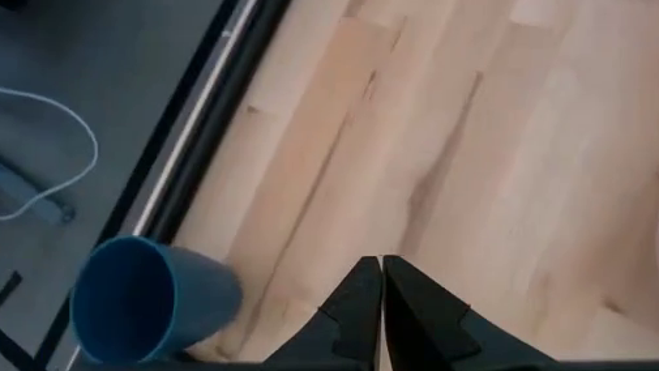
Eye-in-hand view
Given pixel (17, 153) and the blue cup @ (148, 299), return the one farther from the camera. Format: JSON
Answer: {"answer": "pixel (17, 153)"}
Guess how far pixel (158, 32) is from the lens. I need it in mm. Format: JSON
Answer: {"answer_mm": 1733}
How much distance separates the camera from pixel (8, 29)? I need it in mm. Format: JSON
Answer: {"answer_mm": 2018}
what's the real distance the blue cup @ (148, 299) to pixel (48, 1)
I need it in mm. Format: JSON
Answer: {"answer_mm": 2208}
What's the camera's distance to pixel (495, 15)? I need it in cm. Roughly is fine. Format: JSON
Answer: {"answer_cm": 33}
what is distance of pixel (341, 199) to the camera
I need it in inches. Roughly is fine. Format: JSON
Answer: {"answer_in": 13}
